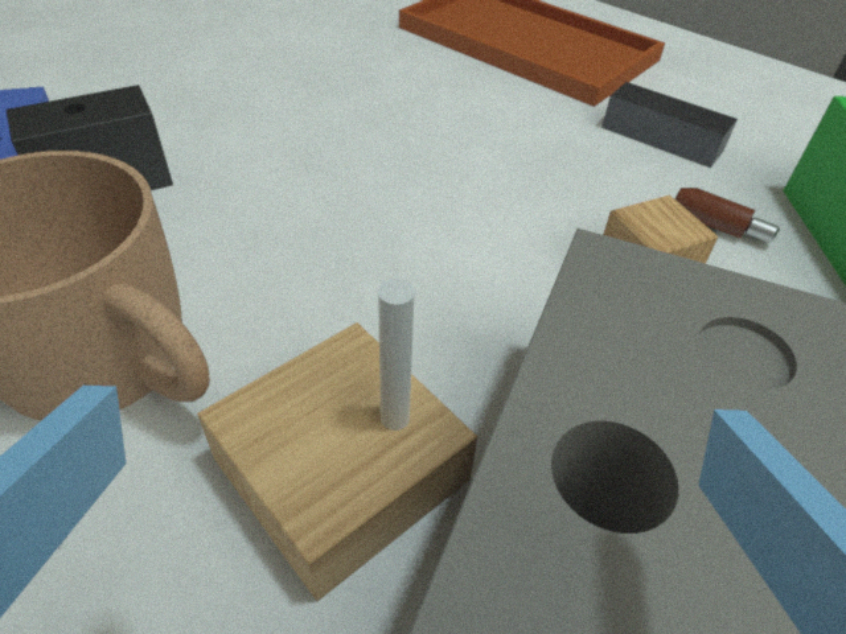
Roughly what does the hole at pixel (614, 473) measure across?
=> 3.1 cm
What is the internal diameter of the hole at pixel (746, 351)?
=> 2.7 cm
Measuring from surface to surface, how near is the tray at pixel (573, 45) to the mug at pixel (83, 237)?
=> 28.2 cm
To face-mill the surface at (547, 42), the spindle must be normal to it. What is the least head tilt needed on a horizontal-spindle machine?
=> 90°
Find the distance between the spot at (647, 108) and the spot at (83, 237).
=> 30.2 cm
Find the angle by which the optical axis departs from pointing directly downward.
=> 43°
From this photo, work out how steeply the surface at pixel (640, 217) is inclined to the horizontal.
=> 0°
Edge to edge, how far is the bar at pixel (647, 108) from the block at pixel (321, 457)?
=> 23.7 cm
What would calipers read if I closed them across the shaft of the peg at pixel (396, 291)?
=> 0.9 cm
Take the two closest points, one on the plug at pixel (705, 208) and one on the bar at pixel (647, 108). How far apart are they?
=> 4.4 cm
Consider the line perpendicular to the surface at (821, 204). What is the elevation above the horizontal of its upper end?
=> 0°
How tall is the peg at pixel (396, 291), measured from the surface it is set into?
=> 5.8 cm
